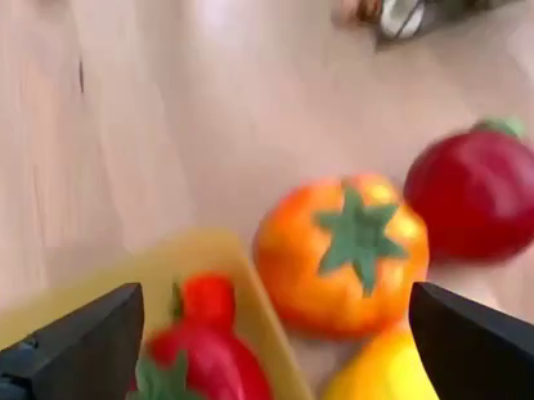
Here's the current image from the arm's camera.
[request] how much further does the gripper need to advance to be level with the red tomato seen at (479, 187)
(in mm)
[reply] In the gripper's forward direction, the gap from the tips to the red tomato seen at (479, 187) measures 91 millimeters.
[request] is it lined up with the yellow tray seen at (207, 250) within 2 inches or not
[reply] yes
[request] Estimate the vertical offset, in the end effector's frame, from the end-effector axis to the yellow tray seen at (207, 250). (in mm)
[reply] The up/down move of the end effector in its own frame that lines it up with the yellow tray seen at (207, 250) is 21 millimeters down.
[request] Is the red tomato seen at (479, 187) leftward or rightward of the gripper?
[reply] To center on the red tomato seen at (479, 187), the arm must translate right.
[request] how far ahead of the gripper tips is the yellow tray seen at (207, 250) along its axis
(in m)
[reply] The forward offset of the yellow tray seen at (207, 250) from the gripper's fingertips along the gripper's axis is 0.084 meters.
